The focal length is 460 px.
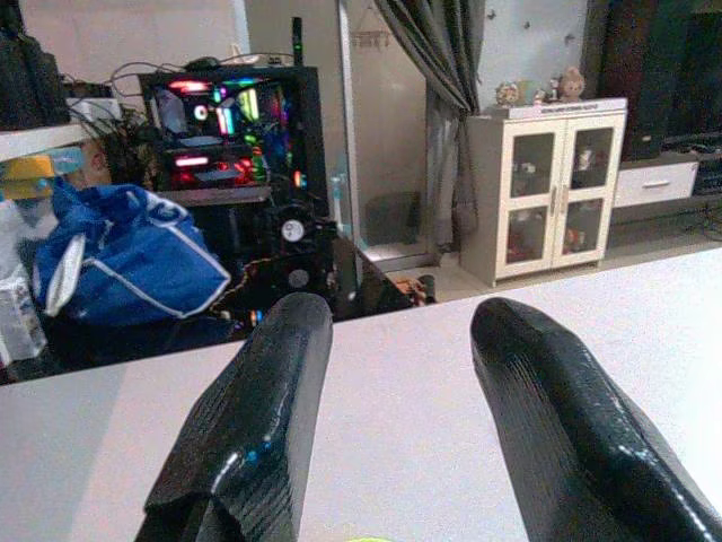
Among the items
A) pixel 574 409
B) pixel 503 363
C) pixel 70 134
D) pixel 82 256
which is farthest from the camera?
pixel 70 134

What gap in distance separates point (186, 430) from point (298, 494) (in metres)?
0.019

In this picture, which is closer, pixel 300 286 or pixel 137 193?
pixel 137 193

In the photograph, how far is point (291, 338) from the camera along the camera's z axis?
0.077 m

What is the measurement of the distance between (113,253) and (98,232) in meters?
0.045

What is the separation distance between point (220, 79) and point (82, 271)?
687mm

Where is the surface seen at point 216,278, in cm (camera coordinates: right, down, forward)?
(-26.8, 0.4, 84.4)

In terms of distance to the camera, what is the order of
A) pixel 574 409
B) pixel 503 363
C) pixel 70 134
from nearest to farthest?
1. pixel 574 409
2. pixel 503 363
3. pixel 70 134

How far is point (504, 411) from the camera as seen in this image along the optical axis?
8.6cm

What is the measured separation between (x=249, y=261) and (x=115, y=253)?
1.079 ft

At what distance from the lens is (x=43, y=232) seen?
0.850 metres

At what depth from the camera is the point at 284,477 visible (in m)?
0.062

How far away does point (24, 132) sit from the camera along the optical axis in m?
0.803

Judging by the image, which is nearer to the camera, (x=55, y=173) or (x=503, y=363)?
(x=503, y=363)

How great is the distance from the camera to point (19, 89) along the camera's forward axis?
0.877m

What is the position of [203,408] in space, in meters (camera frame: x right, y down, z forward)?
(-0.023, 0.019, 0.066)

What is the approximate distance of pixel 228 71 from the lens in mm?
1193

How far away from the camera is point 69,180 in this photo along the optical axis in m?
0.957

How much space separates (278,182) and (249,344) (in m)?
1.224

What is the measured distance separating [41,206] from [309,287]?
0.525 metres

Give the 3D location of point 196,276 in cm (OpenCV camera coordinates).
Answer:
(-29.6, 0.0, 82.2)

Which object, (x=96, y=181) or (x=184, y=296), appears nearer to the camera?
(x=184, y=296)

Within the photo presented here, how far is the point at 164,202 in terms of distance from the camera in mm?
867
